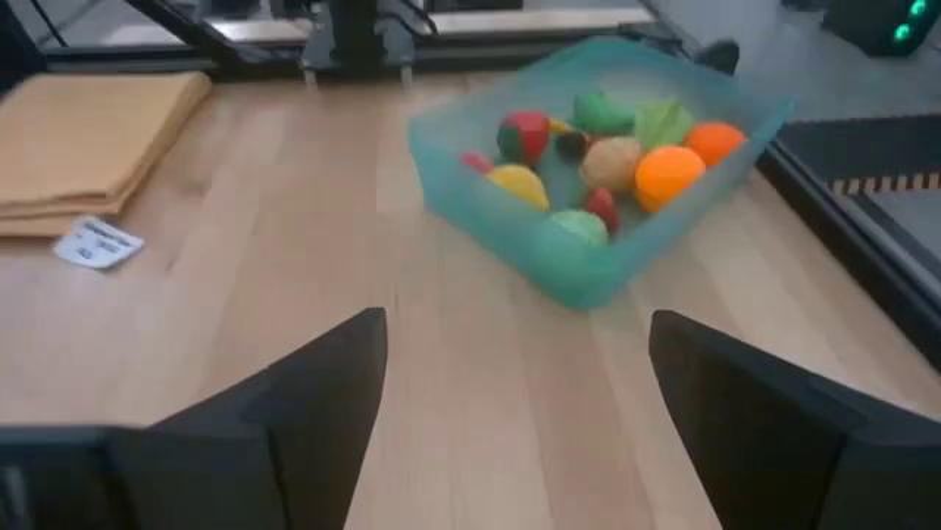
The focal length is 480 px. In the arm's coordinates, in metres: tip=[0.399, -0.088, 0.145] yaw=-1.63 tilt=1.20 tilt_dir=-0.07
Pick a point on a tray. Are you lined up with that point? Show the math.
Tray: pixel (485, 199)
Going straight down, the gripper lands: below the image
Offset right in the image ≈ 0.001 m
Offset up in the image ≈ 0.195 m
Image right, in the arm's axes = (cos(yaw), sin(yaw)) = (cos(-1.63), sin(-1.63)) = (-0.059, -0.998)
Image up, in the arm's axes = (-sin(yaw), cos(yaw)) = (0.998, -0.059)
Move = offset right × image right + offset up × image up = 0.001 × (-0.059, -0.998) + 0.195 × (0.998, -0.059) = (0.195, -0.013) m
Target = tip + move = (0.399, -0.088) + (0.195, -0.013) = (0.594, -0.101) m
Length of the move = √(0.195² + (-0.013)²) = 0.195 m
Lined up (within 0.02 m)? 0.195 ≥ 0.02, so no
